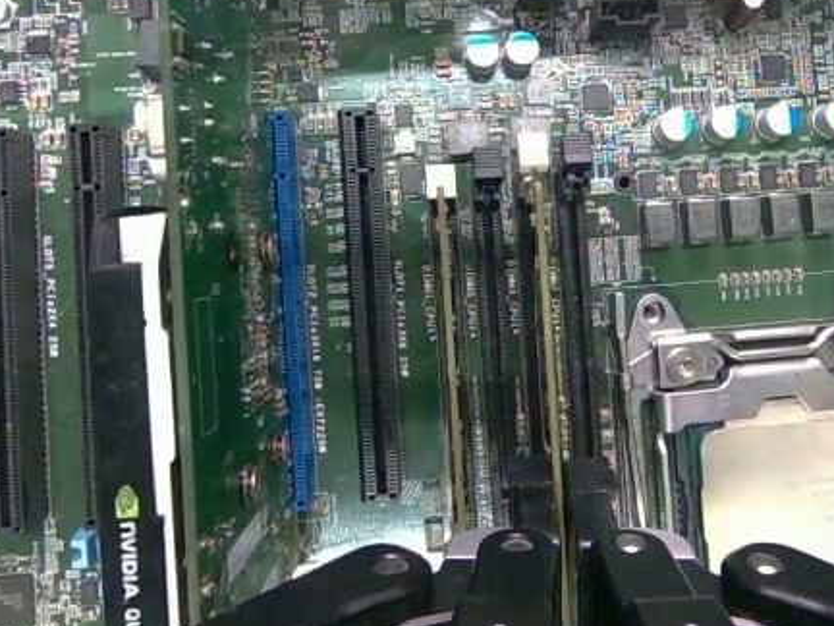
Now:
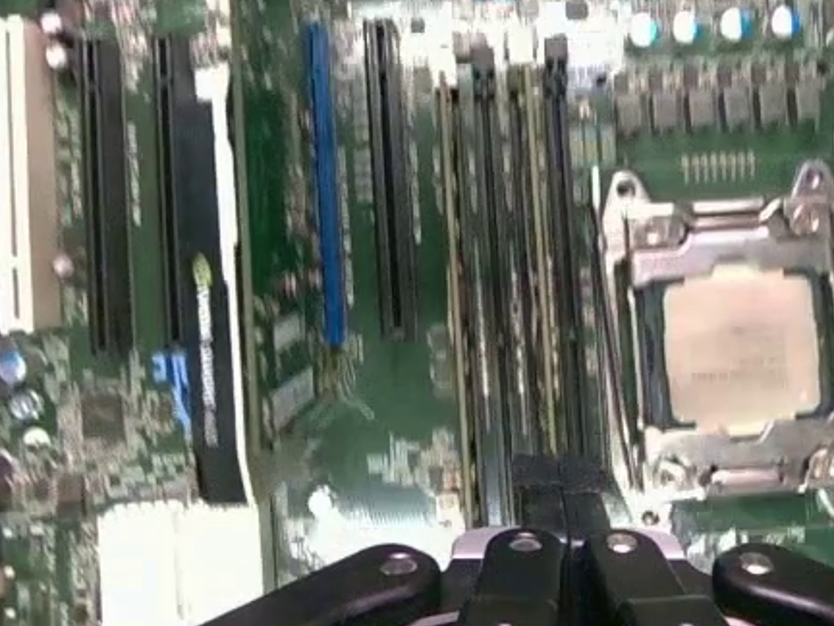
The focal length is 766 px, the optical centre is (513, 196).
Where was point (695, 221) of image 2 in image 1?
[737, 352]
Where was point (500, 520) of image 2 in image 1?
out of view
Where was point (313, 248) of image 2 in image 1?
[278, 408]
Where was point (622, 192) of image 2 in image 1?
[649, 315]
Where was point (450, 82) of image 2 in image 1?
[448, 191]
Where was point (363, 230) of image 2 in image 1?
[338, 364]
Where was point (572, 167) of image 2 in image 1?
[590, 285]
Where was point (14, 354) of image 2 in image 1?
out of view
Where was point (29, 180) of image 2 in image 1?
out of view
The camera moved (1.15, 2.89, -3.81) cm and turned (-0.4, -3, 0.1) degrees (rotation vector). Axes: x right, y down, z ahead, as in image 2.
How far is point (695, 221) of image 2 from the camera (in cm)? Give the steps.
In image 1: (737, 352)
Lens distortion: small
With the camera's turn undone = (737, 352) rotated by (0.4, 3, -0.1) degrees = (781, 349)
Disparity in y = 349 - 221 = 128 px
Pixels from centre = 349 - 196 = 153 px
Depth = (focal length × move down - pixels from centre × move ahead) / disparity = (766 × 2.89 - 153 × (-3.81)) / 128 = (2213.74 - (-582.93)) / 128 = 2796.67 / 128 = 21.8 cm
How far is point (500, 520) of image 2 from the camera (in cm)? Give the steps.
In image 1: out of view, so can't triangulate
Depth ≈ 21.5 cm
